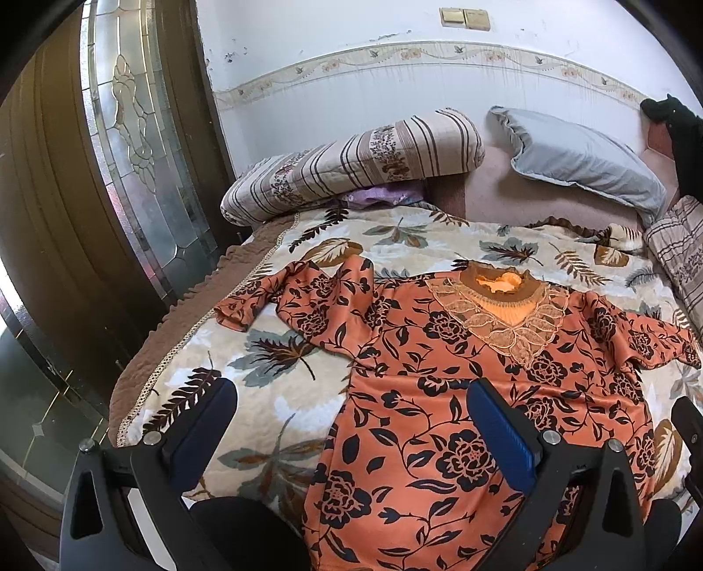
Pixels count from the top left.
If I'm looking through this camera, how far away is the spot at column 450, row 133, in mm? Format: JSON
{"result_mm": 474}

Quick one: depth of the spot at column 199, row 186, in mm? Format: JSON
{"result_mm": 893}

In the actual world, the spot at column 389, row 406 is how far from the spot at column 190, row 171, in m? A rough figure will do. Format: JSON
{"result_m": 1.07}

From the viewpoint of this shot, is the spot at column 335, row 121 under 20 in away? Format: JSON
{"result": false}

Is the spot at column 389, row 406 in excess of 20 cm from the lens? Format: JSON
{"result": true}

